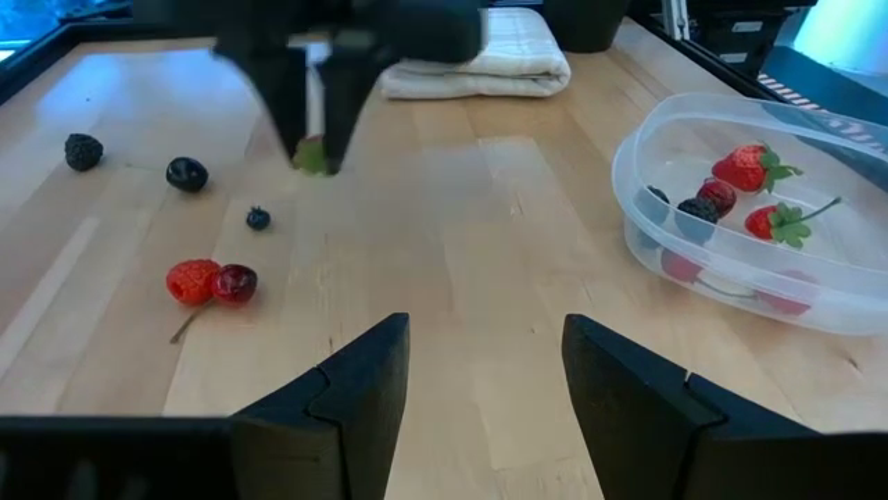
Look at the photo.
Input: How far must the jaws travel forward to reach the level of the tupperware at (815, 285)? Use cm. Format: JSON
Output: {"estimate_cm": 8.7}
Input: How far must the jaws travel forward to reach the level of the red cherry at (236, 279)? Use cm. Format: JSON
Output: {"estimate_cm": 11.8}
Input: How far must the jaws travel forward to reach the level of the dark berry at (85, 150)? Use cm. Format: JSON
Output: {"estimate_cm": 23.8}
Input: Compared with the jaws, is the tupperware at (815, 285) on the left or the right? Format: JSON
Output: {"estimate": "right"}
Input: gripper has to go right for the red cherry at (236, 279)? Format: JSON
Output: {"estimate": false}
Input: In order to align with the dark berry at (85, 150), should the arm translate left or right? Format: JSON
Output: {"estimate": "left"}
